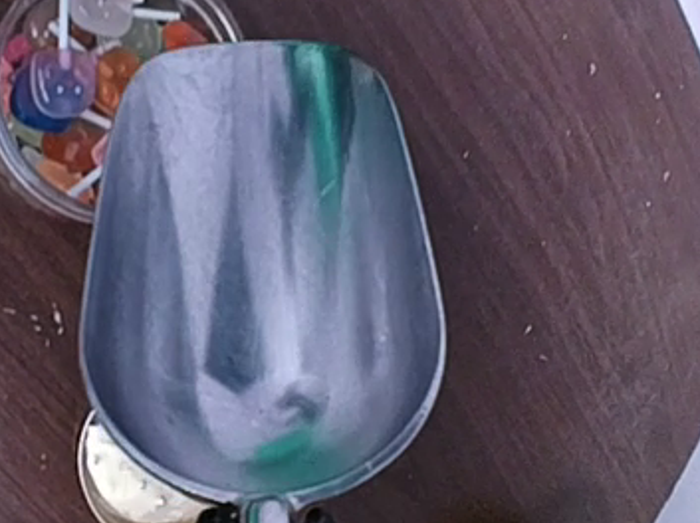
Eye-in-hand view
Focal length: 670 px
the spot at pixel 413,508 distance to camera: 33 cm
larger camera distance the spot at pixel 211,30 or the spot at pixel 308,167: The spot at pixel 211,30
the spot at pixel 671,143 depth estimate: 47 cm
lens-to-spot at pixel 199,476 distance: 9 cm
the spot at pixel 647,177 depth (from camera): 45 cm
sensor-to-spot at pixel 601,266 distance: 41 cm
